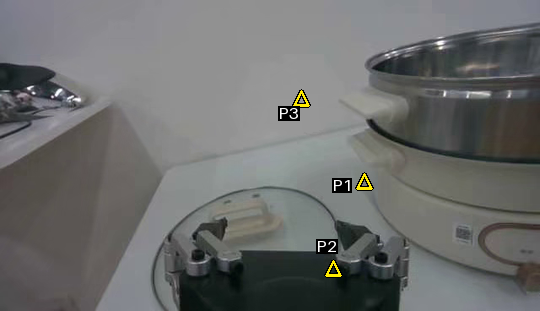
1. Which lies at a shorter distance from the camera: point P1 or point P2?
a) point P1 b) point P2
b
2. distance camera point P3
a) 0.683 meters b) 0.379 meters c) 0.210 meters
a
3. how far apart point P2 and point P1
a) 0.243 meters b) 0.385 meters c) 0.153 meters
b
